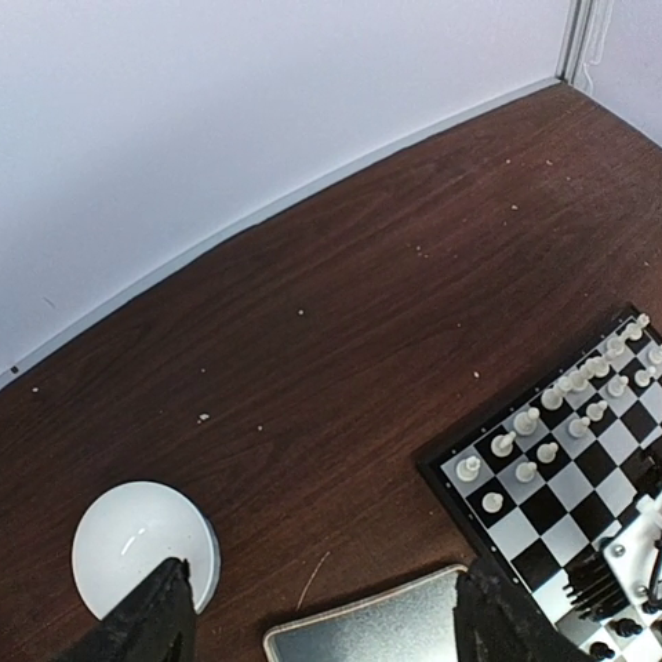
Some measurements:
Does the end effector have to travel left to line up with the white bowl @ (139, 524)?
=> Yes
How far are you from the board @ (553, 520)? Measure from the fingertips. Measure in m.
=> 0.305 m
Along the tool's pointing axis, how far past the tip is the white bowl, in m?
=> 0.185 m
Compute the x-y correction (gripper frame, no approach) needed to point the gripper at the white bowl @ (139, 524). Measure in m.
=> Left: 0.149 m, then down: 0.187 m
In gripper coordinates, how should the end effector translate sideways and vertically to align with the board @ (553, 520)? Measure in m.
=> Right: 0.183 m, then down: 0.173 m
